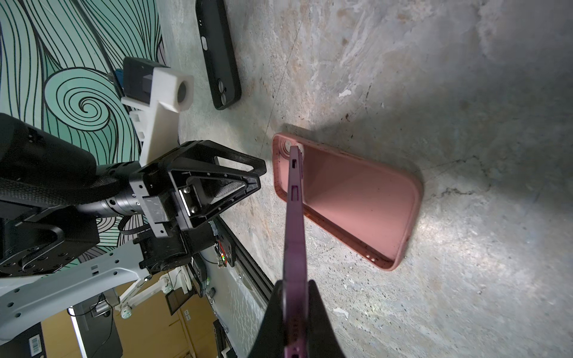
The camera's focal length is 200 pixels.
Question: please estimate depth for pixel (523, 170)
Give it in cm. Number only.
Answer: 9.3

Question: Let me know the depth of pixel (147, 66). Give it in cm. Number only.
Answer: 16.2

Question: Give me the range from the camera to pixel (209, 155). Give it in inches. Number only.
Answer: 9.1

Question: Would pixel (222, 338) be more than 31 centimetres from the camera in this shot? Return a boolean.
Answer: True

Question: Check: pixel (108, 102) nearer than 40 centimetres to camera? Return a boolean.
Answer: False

